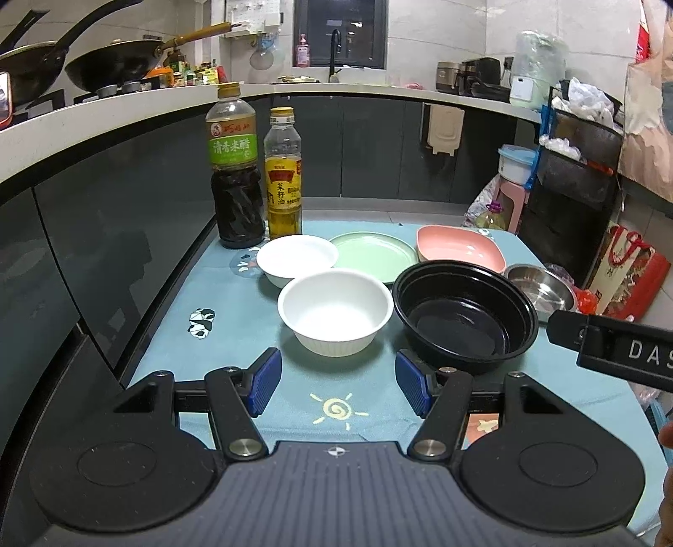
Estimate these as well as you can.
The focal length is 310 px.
The camera is separated from the surface at (153, 420) by 0.06 metres.
The depth of the surface at (547, 244) is 1.06 metres.
The surface at (398, 267) has a depth from the camera of 0.46 metres.
